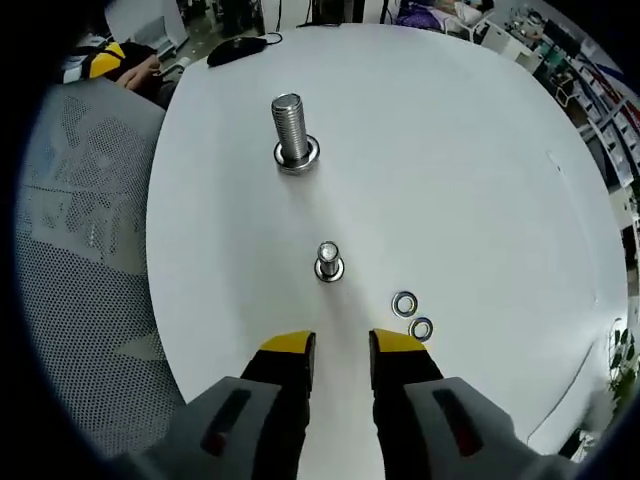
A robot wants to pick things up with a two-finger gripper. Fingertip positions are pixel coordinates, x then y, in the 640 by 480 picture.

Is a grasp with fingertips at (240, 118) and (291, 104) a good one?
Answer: No

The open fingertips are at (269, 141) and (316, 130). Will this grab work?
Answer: Yes

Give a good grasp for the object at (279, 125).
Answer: [[263, 141], [322, 128]]

